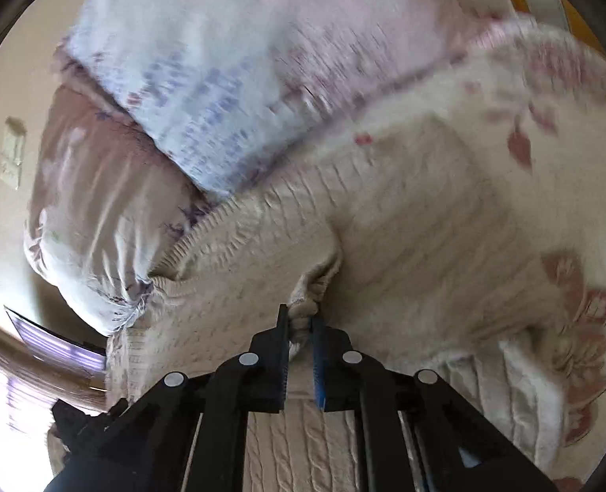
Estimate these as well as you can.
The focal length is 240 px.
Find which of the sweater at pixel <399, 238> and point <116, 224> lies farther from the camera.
point <116, 224>
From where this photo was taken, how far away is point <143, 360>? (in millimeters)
277 mm
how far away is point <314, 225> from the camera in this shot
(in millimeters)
177 mm
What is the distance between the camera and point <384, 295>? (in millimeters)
120 mm
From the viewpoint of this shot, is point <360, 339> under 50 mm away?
nope
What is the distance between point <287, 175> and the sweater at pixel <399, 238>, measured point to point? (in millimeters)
137 mm
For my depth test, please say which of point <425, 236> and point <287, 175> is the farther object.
point <287, 175>
